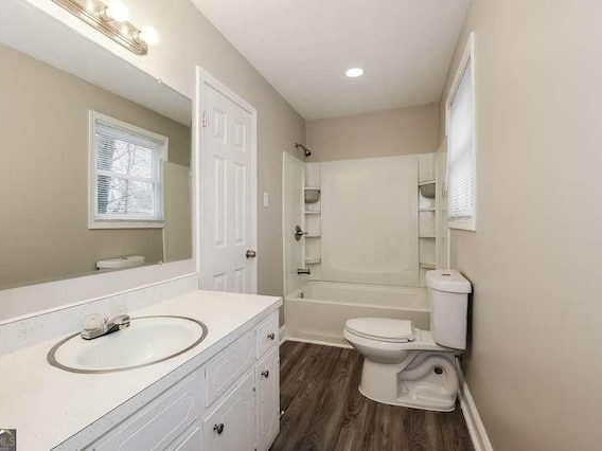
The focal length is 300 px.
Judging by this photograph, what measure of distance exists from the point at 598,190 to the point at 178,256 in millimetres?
1611

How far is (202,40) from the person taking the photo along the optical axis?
178 cm

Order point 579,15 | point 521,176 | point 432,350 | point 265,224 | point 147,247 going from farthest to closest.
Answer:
point 265,224 > point 432,350 > point 147,247 > point 521,176 > point 579,15

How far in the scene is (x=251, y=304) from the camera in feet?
4.54

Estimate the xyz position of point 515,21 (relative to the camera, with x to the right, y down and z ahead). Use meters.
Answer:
(0.79, -0.76, 1.14)

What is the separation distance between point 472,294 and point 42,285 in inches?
79.1

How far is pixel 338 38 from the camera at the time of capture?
2.05 m

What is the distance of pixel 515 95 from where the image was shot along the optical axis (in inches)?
44.8

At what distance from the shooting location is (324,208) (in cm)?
367

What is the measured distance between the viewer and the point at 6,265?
898mm

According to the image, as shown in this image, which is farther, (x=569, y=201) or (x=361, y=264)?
(x=361, y=264)

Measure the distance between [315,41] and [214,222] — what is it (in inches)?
56.7

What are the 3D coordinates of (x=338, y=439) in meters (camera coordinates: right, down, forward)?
(0.20, 1.15, 1.61)

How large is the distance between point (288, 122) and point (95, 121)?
2218 mm

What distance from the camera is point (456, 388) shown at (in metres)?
1.93

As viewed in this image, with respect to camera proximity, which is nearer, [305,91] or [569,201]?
[569,201]

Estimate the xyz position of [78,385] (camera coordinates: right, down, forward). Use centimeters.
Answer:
(-55, 39, 71)

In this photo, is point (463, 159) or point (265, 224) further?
point (265, 224)

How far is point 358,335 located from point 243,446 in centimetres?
106

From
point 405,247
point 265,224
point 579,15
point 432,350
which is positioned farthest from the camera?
point 405,247

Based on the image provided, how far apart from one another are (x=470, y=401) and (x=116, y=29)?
2.60 meters

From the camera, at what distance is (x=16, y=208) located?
920 mm

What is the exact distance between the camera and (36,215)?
0.97 m
